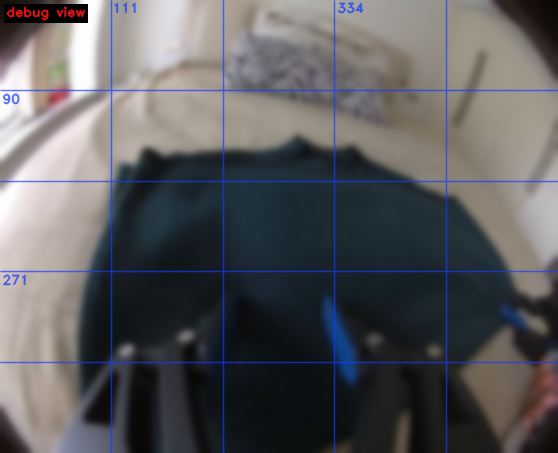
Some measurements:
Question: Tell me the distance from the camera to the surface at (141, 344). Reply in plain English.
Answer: Along the camera's viewing axis, the surface at (141, 344) is 9.3 centimetres out.

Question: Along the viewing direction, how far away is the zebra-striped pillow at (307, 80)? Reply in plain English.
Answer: The camera is separated from the zebra-striped pillow at (307, 80) by 54.3 centimetres.

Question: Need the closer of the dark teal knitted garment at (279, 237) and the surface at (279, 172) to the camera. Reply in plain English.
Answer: In the comparison between the dark teal knitted garment at (279, 237) and the surface at (279, 172), the closer to the camera is the dark teal knitted garment at (279, 237).

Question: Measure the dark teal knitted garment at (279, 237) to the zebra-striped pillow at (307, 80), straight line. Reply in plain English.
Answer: The direct distance between the dark teal knitted garment at (279, 237) and the zebra-striped pillow at (307, 80) works out to 65.8 centimetres.

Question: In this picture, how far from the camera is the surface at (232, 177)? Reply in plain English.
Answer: In this image, the depth of the surface at (232, 177) is roughly 17.6 centimetres.

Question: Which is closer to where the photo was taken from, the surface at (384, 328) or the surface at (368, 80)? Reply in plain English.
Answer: Weighing the surface at (384, 328) against the surface at (368, 80) for camera distance, the nearer is the surface at (384, 328).

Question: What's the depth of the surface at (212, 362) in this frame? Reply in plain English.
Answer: The camera depth at the surface at (212, 362) is 6.7 centimetres.

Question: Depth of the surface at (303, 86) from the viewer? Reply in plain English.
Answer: Measured from the camera, the surface at (303, 86) is 55.2 centimetres away.

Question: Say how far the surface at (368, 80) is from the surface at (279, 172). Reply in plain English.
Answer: The straight-line distance between the surface at (368, 80) and the surface at (279, 172) is 75.1 centimetres.

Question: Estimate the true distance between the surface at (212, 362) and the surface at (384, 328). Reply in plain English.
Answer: The segment joining the surface at (212, 362) and the surface at (384, 328) has a length of 11.0 centimetres.

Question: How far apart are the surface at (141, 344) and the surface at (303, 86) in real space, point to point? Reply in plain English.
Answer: The segment joining the surface at (141, 344) and the surface at (303, 86) has a length of 73.7 centimetres.

